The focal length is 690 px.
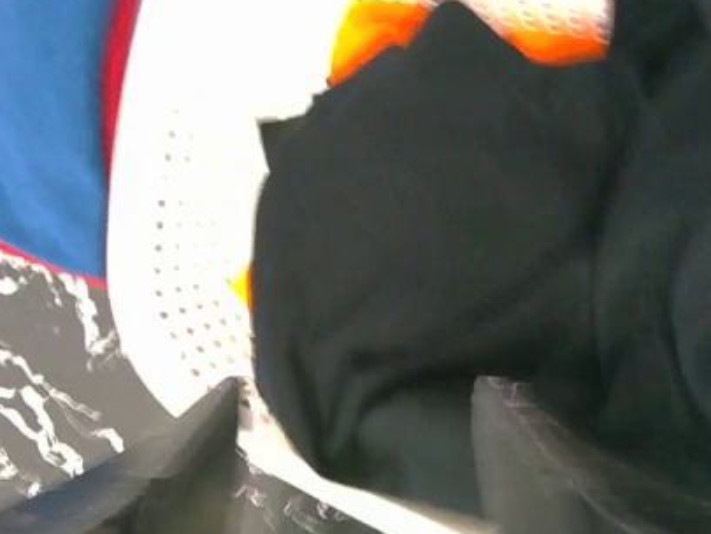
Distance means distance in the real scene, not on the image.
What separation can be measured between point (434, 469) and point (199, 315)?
0.165m

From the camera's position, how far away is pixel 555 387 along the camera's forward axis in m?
0.251

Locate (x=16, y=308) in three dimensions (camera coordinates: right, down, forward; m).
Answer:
(-0.253, 0.031, 0.514)

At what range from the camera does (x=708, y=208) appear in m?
0.221

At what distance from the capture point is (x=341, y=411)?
0.284m

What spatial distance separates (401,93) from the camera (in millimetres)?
266

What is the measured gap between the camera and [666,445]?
0.728 ft

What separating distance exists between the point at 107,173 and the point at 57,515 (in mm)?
361

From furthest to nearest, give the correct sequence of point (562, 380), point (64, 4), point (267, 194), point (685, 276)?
point (64, 4) > point (267, 194) > point (562, 380) > point (685, 276)

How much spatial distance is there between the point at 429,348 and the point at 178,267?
168mm

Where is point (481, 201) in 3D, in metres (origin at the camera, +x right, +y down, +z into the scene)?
(0.047, -0.024, 0.254)

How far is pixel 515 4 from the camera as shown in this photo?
0.956 feet

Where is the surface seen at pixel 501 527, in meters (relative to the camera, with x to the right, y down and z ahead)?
(0.028, 0.050, 0.128)

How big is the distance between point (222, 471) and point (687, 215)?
0.576 feet

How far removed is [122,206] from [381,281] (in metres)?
0.152

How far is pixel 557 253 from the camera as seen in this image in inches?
9.89

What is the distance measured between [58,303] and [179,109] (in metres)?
0.220

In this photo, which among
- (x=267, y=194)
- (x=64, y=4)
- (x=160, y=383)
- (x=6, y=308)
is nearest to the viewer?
(x=267, y=194)

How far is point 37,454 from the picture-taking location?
1.711 ft

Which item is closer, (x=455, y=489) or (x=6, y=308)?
(x=455, y=489)

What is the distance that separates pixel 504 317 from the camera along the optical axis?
252mm

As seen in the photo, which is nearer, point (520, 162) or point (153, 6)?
point (520, 162)

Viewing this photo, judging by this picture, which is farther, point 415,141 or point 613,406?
point 415,141
